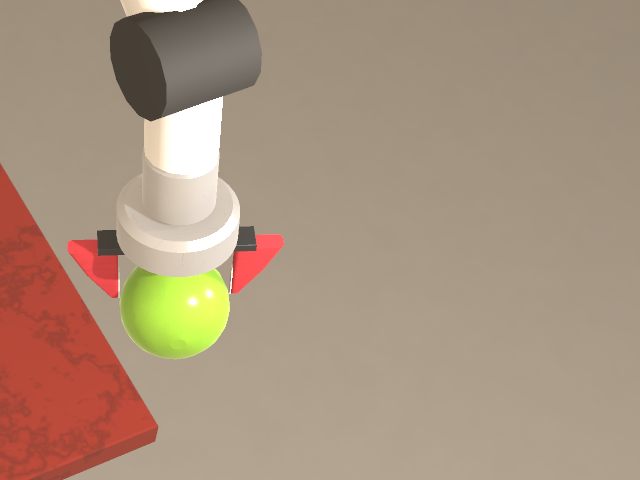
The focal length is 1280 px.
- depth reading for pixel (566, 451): 2.19 m
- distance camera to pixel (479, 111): 2.71 m
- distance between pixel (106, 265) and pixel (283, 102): 1.81 m
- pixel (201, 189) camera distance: 0.75 m
